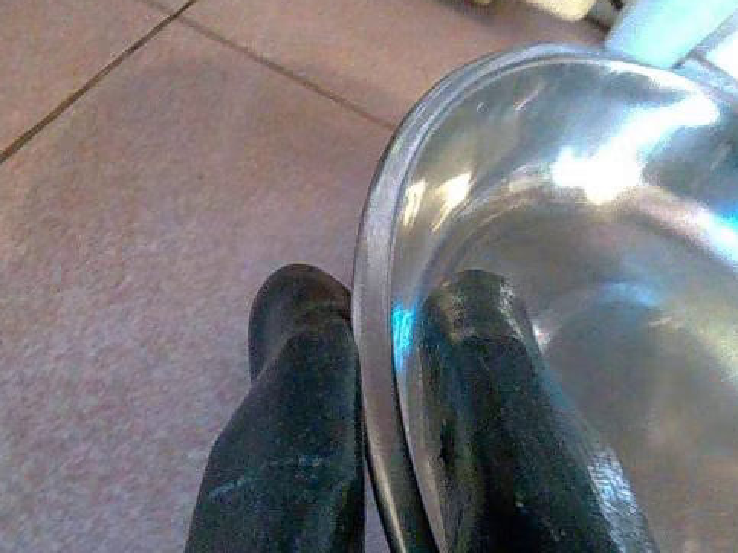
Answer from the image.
The camera sees the point at 556,136 at a depth of 6.4 inches.
The point at 64,150 has a depth from the camera of 5.4 inches.
Along the camera's viewing axis, the point at 274,439 is 2.4 inches out.
In the depth comparison of the point at 527,425 and the point at 234,196, the closer one is the point at 527,425.
